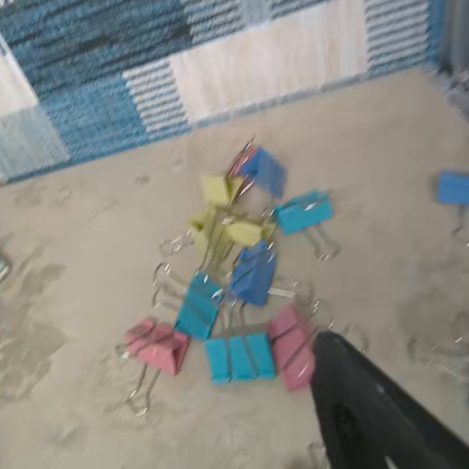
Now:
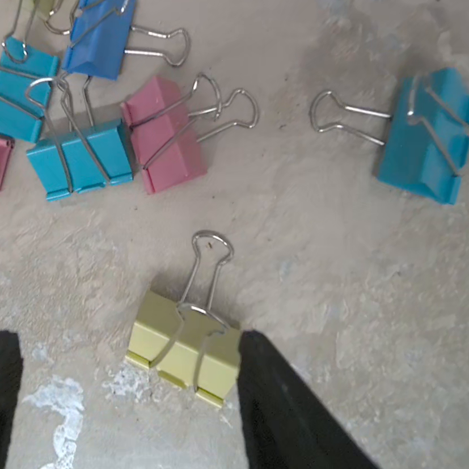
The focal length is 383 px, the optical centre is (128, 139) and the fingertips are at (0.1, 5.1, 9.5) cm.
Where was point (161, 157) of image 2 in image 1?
[295, 362]
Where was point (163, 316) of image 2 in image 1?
out of view
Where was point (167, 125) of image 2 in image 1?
[298, 336]
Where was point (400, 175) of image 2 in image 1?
out of view
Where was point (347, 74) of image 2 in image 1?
[432, 325]
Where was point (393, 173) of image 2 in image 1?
out of view
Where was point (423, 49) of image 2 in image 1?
out of view
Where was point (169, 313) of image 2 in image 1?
out of view
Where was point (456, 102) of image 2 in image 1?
out of view
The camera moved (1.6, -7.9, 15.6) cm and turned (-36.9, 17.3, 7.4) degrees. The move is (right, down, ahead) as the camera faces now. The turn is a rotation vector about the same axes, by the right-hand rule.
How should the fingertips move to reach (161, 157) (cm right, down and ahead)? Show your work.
Same point in image 1: (295, 362)
Lens distortion: small, but non-square pixels can throw off triangulation
Depth: about 19.9 cm
Right of the camera = (x - centre x) * depth / focal length = (161 - 128) * 19.9 / 383 = 1.7 cm
Down from the camera = (y - centre y) * depth / focal length = (157 - 139) * 19.9 / 383 = 0.9 cm
Offset = (right, down, depth) - fingertips = (1.7, 0.9, 19.9) - (0.1, 5.1, 9.5) = (1.6, -4.2, 10.4) cm
If I closed now, would that point be between the fingertips? no
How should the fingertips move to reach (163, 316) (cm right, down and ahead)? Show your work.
Same point in image 1: out of view, so can't triangulate
Depth: about 18.5 cm
Right of the camera: about 1.7 cm
Down from the camera: about 8.0 cm
Offset = (right, down, depth) - fingertips = (1.7, 8.0, 18.5) - (0.1, 5.1, 9.5) = (1.6, 2.9, 9.0) cm
If I closed now, would that point be between the fingertips? no
